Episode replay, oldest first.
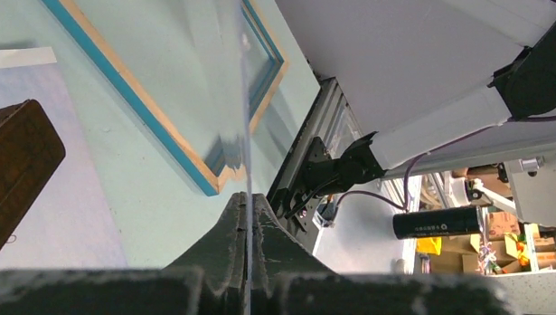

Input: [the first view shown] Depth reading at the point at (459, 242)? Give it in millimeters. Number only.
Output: 3282
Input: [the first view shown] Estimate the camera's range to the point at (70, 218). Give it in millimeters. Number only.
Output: 351
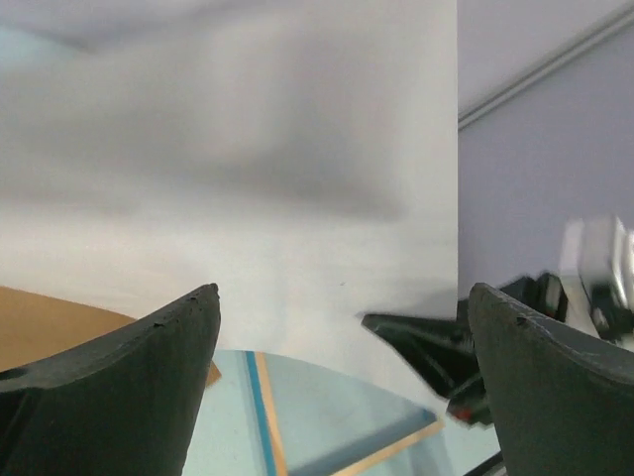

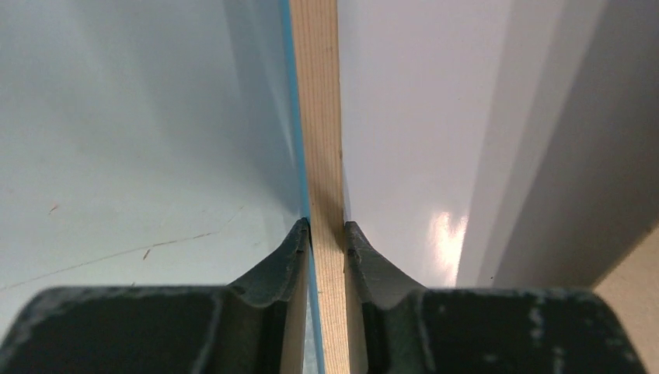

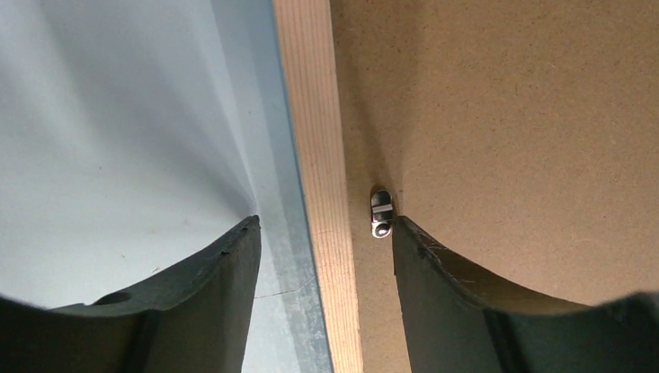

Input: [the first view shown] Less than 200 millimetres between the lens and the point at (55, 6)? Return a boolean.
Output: False
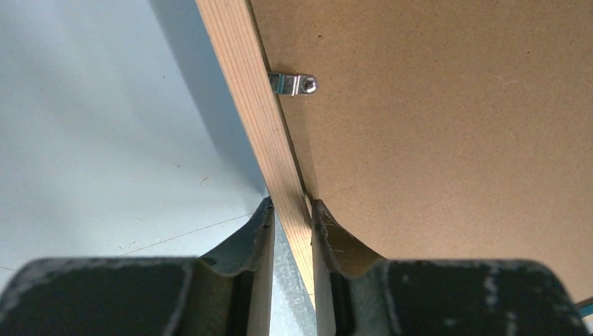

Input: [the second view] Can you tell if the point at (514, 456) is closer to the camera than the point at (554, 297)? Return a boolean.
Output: True
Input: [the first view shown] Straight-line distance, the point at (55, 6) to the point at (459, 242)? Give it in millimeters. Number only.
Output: 3477
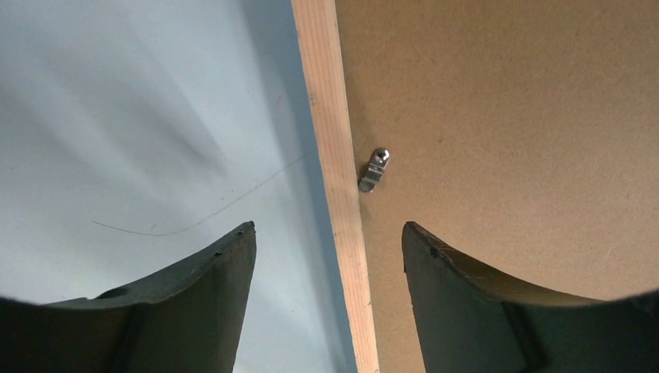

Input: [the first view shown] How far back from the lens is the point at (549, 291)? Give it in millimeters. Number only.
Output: 3411
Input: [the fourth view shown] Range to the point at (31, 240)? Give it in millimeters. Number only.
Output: 141
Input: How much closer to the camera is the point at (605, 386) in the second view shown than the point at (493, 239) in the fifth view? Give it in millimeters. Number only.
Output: 129
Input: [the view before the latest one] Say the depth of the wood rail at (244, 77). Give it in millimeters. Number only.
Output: 112
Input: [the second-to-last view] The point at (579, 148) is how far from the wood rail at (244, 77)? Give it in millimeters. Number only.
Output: 189
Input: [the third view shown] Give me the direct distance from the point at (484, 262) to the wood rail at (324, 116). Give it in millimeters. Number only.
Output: 148
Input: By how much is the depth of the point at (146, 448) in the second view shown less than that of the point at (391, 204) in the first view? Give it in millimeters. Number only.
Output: 892
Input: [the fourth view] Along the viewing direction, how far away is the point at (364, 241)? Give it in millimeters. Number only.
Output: 158
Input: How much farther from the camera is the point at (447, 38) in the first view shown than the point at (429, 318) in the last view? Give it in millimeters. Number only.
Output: 697
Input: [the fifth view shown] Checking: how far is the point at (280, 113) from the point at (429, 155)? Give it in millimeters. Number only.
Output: 82
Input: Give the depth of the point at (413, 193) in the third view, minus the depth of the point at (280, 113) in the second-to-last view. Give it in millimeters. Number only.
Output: 37
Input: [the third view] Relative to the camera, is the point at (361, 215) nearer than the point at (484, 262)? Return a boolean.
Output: True
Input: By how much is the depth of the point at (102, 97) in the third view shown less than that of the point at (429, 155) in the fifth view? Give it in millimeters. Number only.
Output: 45
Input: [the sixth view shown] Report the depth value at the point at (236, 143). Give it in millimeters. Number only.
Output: 154
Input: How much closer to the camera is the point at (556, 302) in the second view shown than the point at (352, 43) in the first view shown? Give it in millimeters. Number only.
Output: 636
